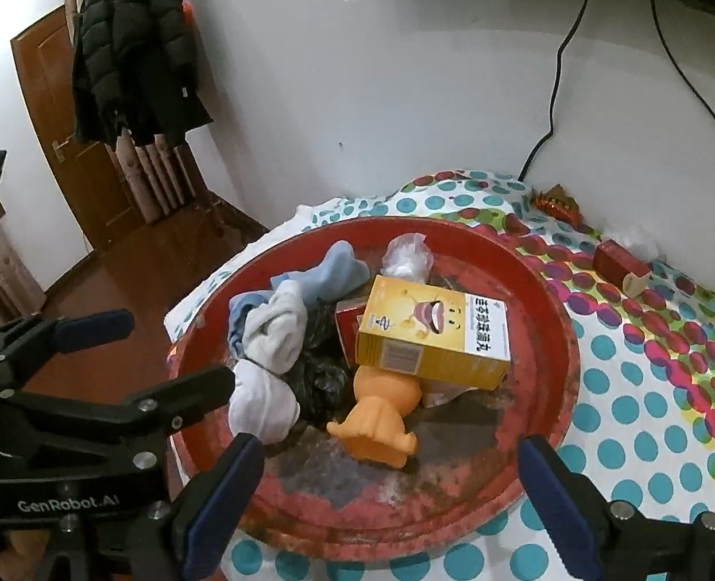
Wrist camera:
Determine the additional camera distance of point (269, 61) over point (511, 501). Around 25 in
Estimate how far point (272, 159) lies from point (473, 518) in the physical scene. Around 46 in
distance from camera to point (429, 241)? Around 15 in
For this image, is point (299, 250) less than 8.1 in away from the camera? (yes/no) No
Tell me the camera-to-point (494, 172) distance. Around 19 in
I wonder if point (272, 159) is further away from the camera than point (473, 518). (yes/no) Yes
